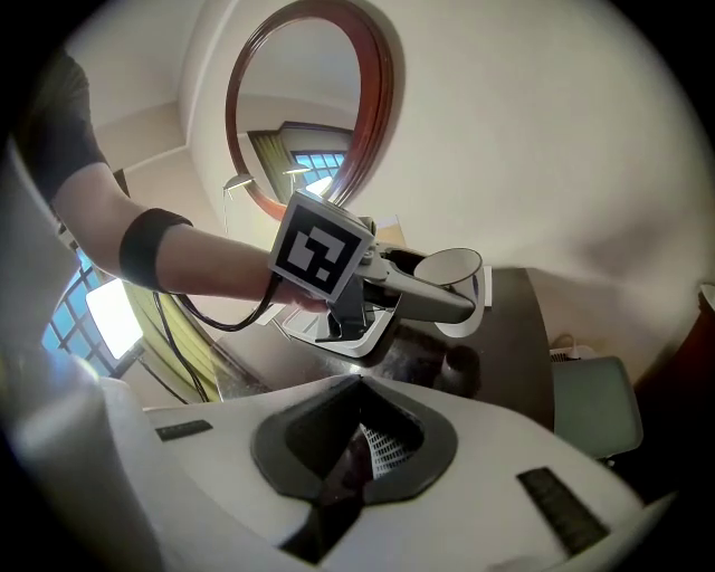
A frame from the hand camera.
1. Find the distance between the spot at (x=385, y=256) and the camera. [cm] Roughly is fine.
20cm
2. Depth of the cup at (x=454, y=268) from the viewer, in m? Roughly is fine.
0.18m
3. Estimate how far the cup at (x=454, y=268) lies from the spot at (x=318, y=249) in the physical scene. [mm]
149mm
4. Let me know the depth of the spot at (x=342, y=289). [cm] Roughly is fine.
13cm
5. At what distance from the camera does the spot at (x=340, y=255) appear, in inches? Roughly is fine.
5in
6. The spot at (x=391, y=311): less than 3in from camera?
nope
